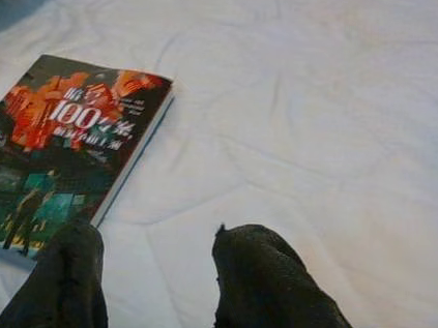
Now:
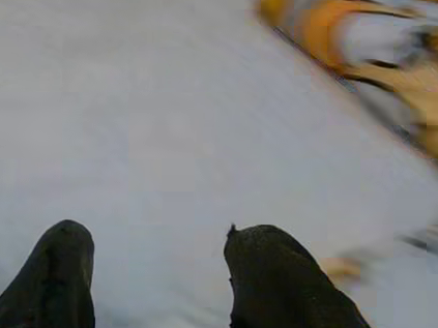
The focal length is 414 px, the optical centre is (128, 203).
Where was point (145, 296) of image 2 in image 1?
out of view
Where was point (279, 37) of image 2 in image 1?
out of view
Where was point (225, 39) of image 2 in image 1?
out of view
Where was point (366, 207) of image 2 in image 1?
out of view
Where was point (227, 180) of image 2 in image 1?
out of view
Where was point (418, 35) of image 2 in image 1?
out of view
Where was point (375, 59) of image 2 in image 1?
out of view
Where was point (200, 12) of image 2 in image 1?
out of view
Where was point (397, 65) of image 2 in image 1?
out of view
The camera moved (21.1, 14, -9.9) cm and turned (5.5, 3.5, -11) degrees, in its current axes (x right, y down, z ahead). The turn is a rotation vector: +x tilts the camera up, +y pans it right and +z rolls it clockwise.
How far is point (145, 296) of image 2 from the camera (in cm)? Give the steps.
Match in image 1: out of view, so can't triangulate
Estimated depth ≈ 29.5 cm
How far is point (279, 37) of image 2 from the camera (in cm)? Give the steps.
Match in image 1: out of view, so can't triangulate
Estimated depth ≈ 54.9 cm
